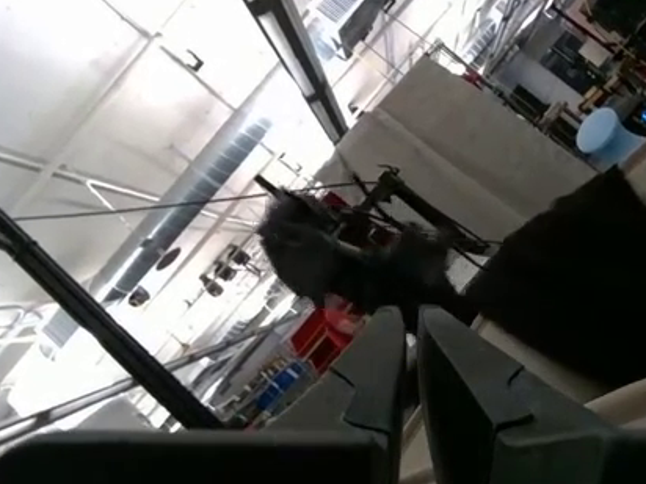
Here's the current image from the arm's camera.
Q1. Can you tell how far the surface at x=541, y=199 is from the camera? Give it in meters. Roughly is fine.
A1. 2.44

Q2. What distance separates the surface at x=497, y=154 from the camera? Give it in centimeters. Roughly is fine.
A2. 249

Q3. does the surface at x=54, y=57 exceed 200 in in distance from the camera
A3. no

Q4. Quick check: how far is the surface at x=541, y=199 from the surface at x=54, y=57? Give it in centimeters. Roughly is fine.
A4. 265

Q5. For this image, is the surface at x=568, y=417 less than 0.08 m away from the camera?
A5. yes

